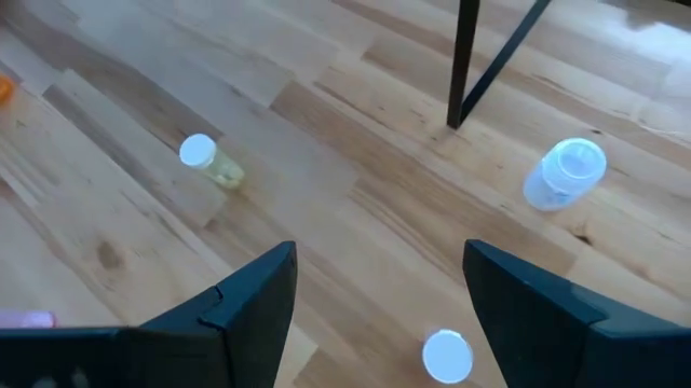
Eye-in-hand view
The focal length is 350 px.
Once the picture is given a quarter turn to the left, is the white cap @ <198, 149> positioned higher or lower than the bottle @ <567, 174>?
lower
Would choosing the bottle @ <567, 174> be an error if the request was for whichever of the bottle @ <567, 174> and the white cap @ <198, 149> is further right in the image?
no
